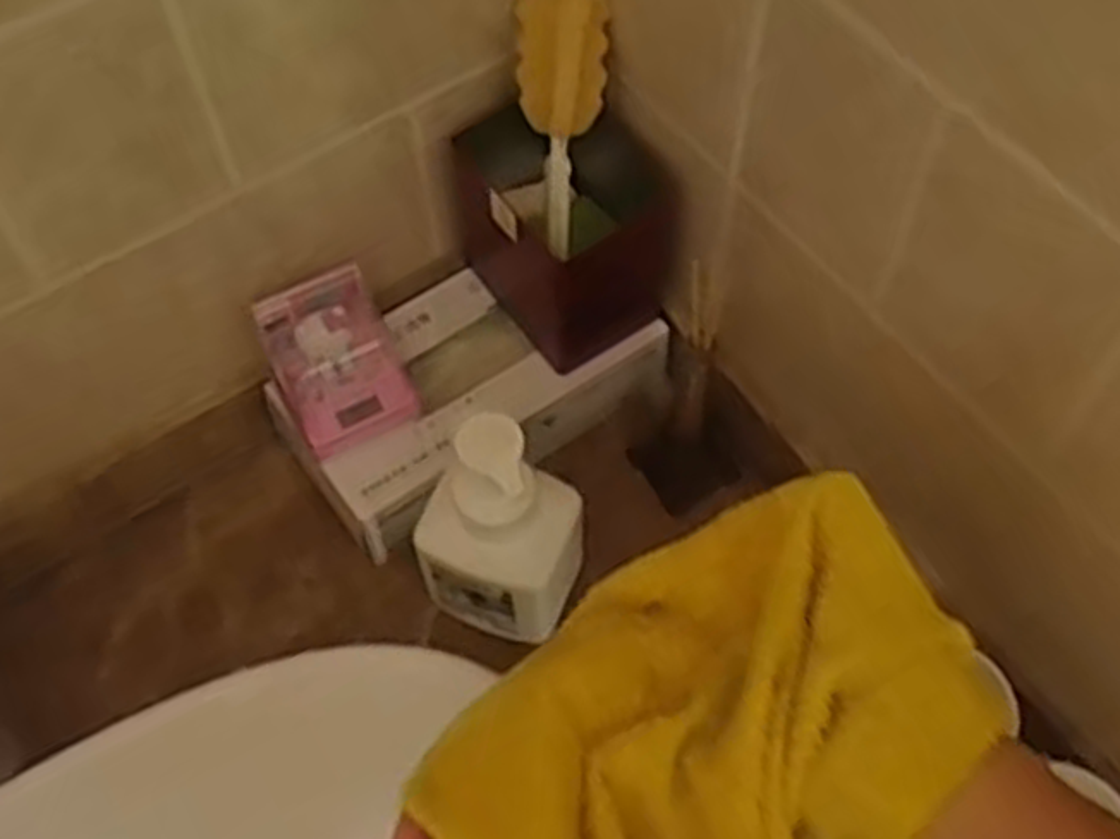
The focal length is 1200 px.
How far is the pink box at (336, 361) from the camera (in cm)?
73.9
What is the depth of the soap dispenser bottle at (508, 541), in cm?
69.0
